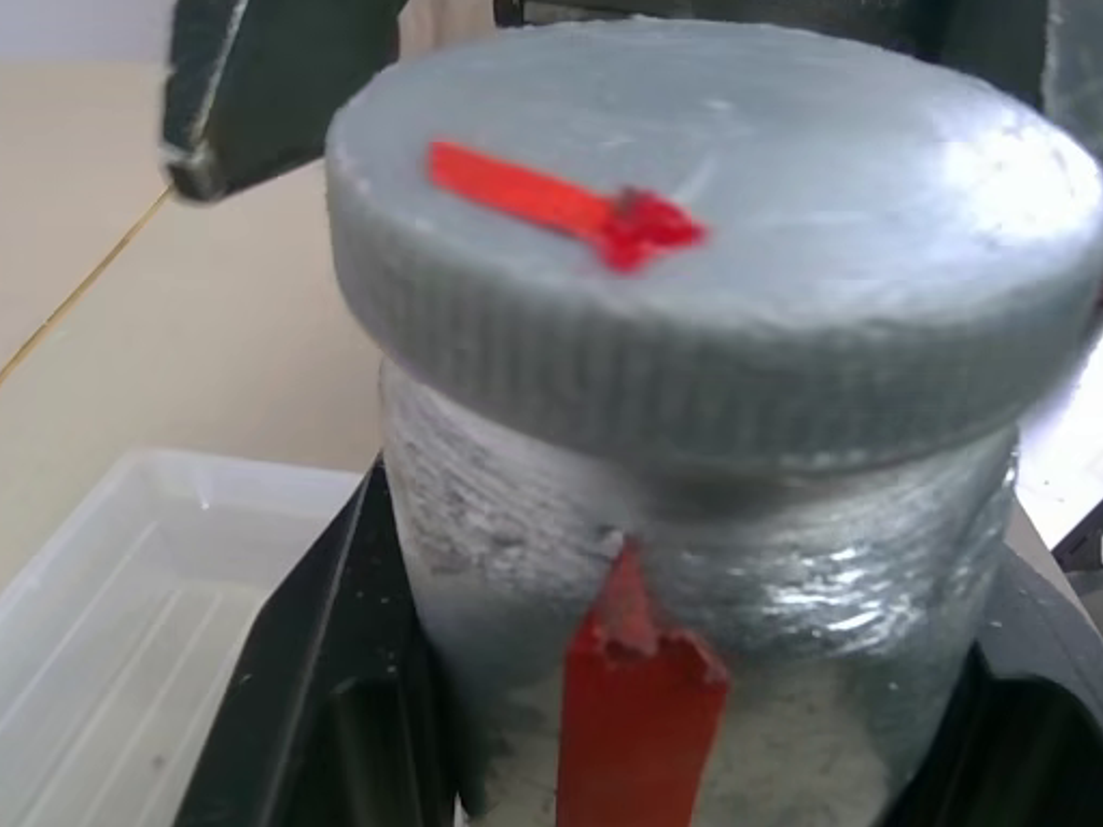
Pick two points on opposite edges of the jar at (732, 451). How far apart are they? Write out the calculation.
Actual size ≈ 4.3 cm
Endpoints: (384, 451), (1013, 451)
Apparent size = 1013 - 384 = 629 px
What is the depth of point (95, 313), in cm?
38.0
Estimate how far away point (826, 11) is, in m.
0.116
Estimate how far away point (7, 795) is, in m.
0.197
